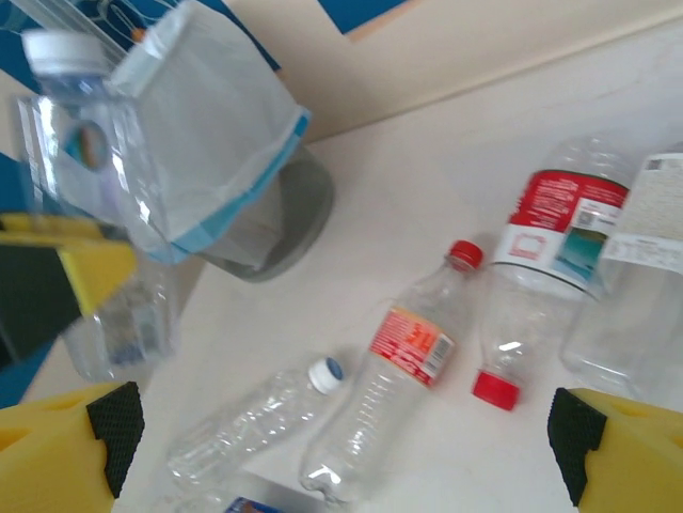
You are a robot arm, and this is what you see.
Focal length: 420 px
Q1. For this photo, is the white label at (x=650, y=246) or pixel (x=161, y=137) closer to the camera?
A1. The white label at (x=650, y=246)

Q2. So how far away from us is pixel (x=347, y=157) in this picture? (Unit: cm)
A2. 63.5 cm

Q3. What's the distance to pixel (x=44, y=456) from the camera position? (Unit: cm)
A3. 6.6 cm

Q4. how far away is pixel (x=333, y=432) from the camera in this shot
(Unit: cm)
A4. 33.4 cm

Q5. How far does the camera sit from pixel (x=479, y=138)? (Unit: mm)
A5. 481 mm

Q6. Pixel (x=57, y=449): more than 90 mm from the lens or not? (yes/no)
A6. No

